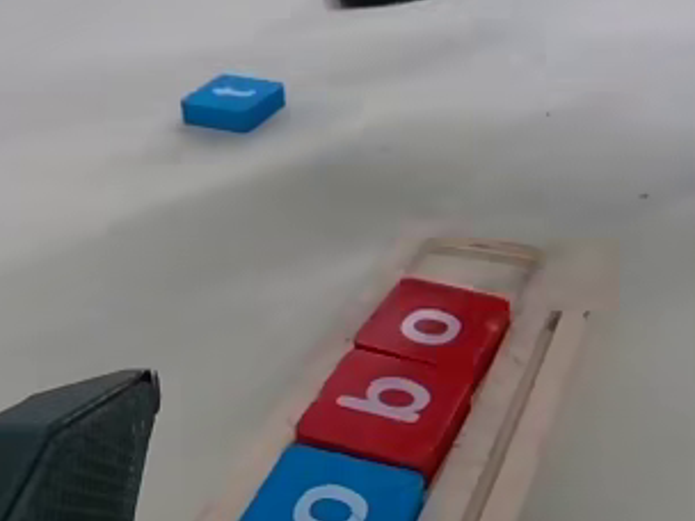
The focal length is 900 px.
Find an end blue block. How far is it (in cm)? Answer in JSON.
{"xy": [234, 101], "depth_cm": 35.6}
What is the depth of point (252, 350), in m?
0.241
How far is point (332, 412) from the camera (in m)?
0.196
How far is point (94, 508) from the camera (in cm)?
8.0
